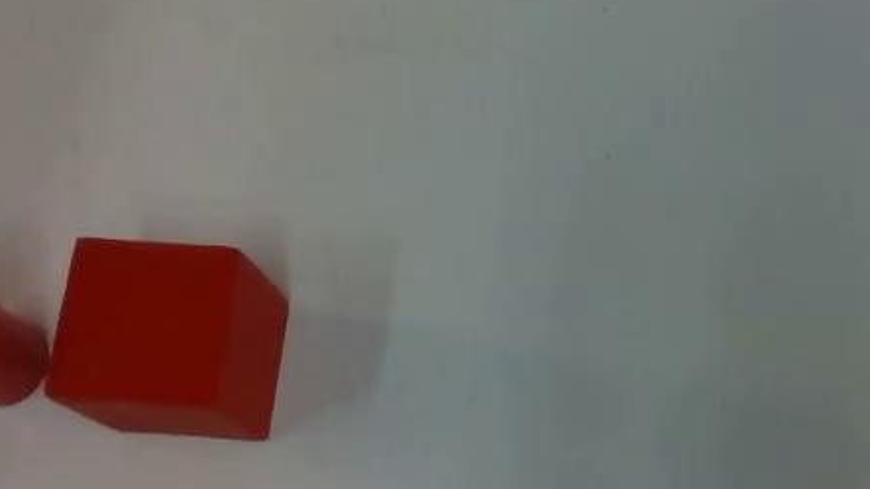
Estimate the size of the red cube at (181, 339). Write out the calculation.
Physical size ≈ 6.3 cm
Edges: (60, 321), (279, 355)
Apparent size = √((279 - 60)² + (355 - 321)²) = 222 px
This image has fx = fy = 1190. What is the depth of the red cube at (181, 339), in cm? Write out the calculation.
Distance = focal length × physical size / apparent size = 1190 × 6.3 / 222 = 33.8 cm
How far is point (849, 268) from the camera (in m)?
0.39
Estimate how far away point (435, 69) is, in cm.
41.1
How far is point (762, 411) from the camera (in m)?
0.37
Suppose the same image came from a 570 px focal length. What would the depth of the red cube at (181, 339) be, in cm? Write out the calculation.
Distance = focal length × physical size / apparent size = 570 × 6.3 / 222 = 16.2 cm
